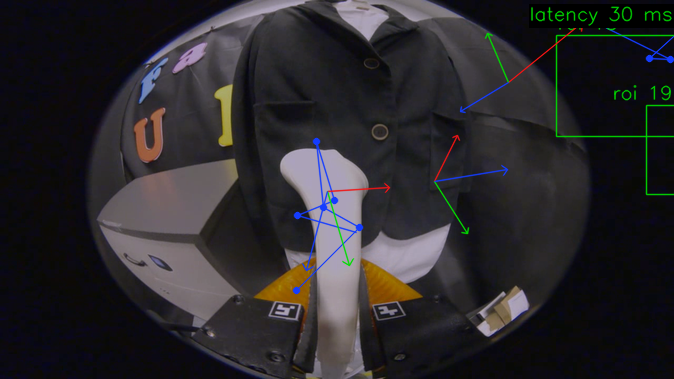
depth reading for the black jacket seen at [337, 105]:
186 mm
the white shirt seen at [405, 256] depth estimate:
296 mm
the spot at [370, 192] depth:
232 mm
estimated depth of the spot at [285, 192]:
210 mm
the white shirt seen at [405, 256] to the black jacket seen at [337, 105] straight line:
319 mm
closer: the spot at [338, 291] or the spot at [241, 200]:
the spot at [338, 291]
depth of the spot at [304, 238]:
235 mm
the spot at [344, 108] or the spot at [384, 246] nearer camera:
the spot at [344, 108]
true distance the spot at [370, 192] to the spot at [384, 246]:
125 mm
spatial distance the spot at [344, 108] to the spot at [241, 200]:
219 mm
